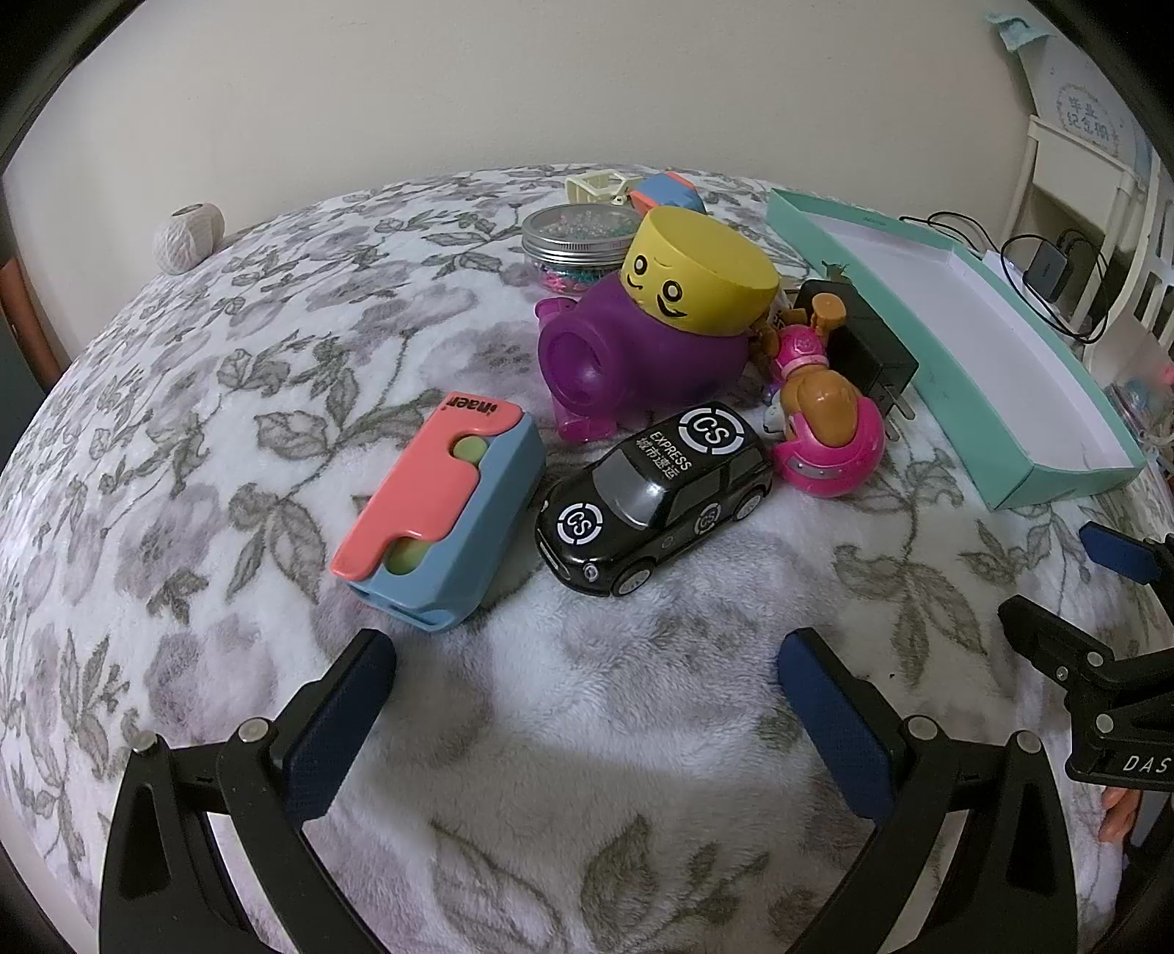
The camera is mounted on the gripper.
**If a function returns true when its first argument is farther from the camera, does `check(the jar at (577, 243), the black toy car)` return true? Format: JSON**
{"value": "yes"}

**Reading the image line by line, starting at the top like a page of text, which of the jar or the black toy car comes later? Format: JSON**
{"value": "the black toy car"}

